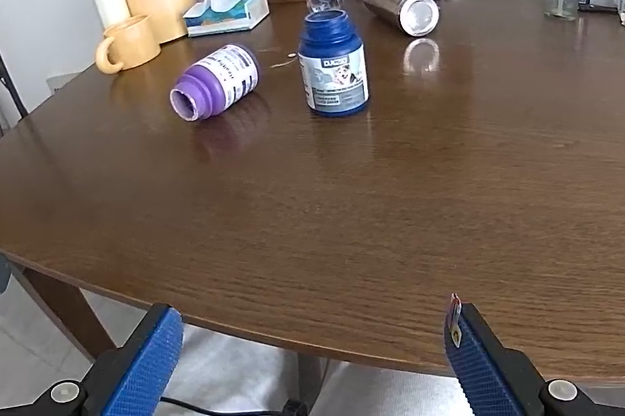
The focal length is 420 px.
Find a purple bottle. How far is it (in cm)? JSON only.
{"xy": [218, 82], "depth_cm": 39.8}
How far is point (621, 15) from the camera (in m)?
0.52
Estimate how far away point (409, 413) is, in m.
0.28
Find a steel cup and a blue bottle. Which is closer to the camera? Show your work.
Steel cup: at (400, 8), depth ≈ 50.3 cm
Blue bottle: at (333, 66), depth ≈ 35.2 cm
Depths: 35.2 < 50.3
Answer: blue bottle
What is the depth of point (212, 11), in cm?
63.9
